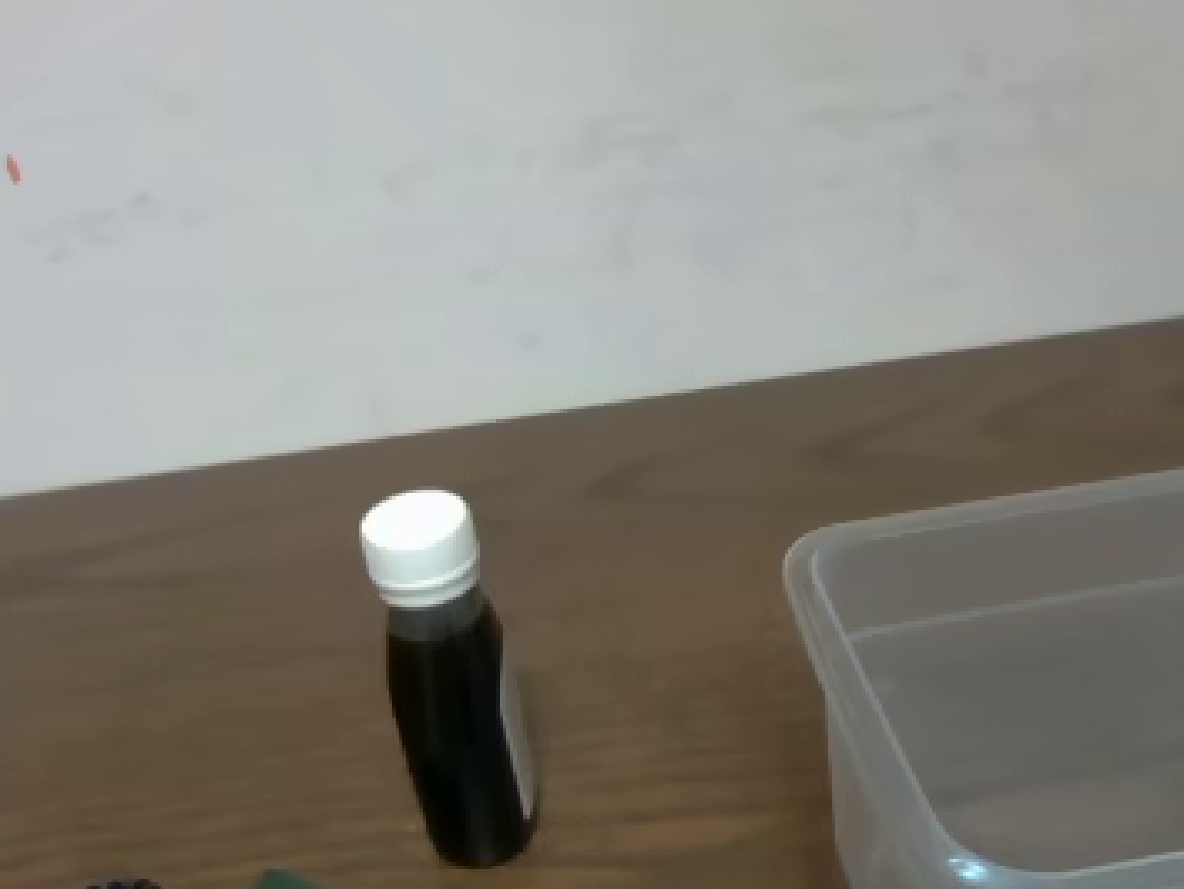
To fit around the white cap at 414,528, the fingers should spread 0.030 m.
